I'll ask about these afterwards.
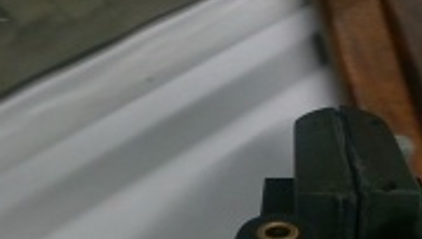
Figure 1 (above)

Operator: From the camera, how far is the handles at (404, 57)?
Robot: I'd say 0.117 meters.
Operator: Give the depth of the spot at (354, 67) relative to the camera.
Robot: Somewhere near 0.112 meters.
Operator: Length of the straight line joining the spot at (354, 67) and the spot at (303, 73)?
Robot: Best guess: 0.016 meters.
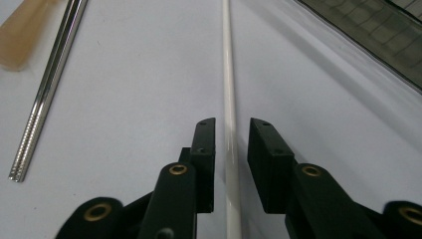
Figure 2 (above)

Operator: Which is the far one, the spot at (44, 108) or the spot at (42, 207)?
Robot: The spot at (44, 108) is the more distant one.
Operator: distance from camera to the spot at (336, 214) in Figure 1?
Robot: That's 0.072 meters.
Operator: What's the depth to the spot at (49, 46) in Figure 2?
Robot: The spot at (49, 46) in Figure 2 sits about 0.162 meters away.
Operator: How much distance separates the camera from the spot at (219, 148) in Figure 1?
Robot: 0.117 meters or so.
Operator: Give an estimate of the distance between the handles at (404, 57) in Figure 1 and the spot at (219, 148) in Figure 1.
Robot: They're about 0.049 meters apart.
